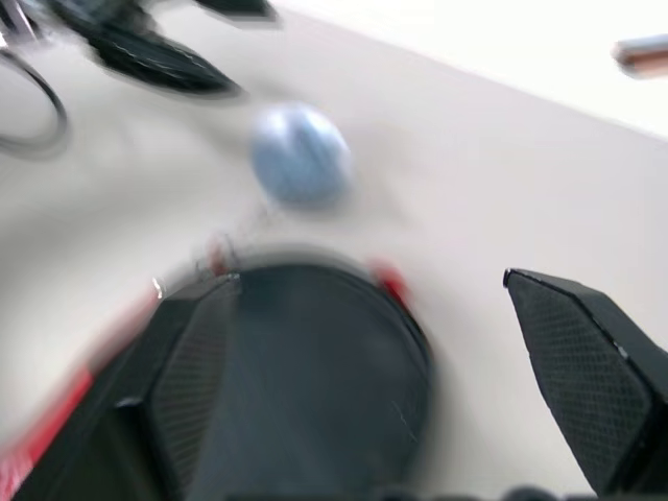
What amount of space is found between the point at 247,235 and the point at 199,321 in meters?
0.231

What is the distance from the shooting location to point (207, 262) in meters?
0.285

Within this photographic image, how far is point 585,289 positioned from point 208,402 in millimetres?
79

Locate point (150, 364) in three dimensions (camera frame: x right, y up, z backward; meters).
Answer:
(-0.027, -0.018, -0.063)

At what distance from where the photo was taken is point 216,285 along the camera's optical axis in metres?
0.092

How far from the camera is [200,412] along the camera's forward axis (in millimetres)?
77

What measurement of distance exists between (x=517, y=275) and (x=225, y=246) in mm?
226

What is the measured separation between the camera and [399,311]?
0.239 m

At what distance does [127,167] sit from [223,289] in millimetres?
314

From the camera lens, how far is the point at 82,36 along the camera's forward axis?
8.60 inches

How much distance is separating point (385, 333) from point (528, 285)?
14.1 cm

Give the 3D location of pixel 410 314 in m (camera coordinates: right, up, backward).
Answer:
(0.049, -0.038, -0.241)

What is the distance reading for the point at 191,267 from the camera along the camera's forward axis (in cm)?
28.3

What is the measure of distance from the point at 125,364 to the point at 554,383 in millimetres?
81

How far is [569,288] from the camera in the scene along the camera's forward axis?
0.269 feet

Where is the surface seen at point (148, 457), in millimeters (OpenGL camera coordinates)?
(-27, -32, -62)

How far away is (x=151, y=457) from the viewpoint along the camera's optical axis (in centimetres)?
6.3

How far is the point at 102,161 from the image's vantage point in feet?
1.193
